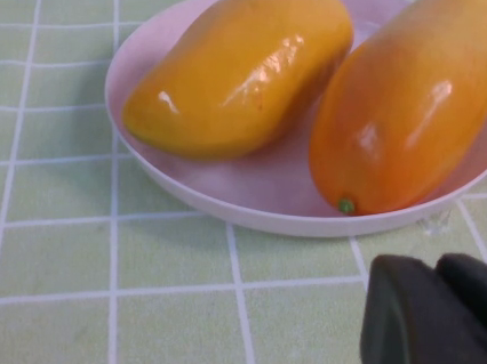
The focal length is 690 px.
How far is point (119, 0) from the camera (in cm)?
41.8
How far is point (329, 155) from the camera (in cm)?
25.6
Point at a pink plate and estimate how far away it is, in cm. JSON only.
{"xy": [265, 192], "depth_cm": 29.0}
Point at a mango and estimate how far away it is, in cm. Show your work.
Position in the image: (257, 57)
Edge pixels: (189, 25), (296, 121)
Size in the image = sqrt((296 - 189)**2 + (121 - 25)**2) = 144 px
True size ~ 6.3 cm
Depth = focal length * true size / size in the image = 690 * 6.3 / 144 = 30.2 cm
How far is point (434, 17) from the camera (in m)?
0.275
